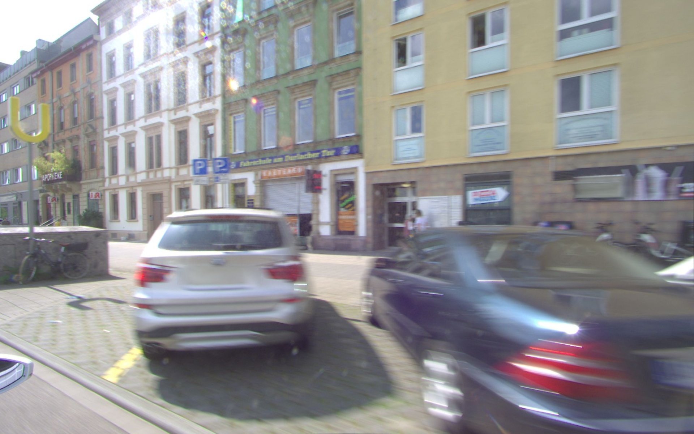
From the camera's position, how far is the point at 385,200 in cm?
1611

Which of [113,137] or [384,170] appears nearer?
[384,170]

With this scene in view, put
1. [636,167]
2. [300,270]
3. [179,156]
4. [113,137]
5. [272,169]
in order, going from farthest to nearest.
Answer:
1. [113,137]
2. [179,156]
3. [272,169]
4. [636,167]
5. [300,270]

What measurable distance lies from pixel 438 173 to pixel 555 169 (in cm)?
382

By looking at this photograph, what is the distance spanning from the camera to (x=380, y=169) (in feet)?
48.4

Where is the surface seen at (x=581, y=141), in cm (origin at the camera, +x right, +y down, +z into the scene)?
(738, -247, 1117)

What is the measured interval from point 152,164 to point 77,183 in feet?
35.0

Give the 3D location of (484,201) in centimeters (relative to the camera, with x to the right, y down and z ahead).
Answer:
(493, -75, 1272)

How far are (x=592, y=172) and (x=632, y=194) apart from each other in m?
1.19

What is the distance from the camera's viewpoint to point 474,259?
8.16ft

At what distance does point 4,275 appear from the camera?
8667 millimetres

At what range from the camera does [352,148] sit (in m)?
15.5

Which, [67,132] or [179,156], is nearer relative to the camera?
[179,156]

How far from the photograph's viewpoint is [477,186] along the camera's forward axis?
1281 centimetres

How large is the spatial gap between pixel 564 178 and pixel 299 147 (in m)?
11.2

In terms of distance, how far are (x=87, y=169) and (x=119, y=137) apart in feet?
17.1

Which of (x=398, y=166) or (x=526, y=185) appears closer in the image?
(x=526, y=185)

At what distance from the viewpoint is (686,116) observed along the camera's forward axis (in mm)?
9716

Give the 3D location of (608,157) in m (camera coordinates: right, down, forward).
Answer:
(7.88, -1.92, 10.73)

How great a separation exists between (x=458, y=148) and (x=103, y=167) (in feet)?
90.2

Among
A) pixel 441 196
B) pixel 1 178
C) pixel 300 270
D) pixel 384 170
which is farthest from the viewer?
pixel 1 178

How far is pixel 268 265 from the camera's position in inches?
138

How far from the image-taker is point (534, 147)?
11.7m
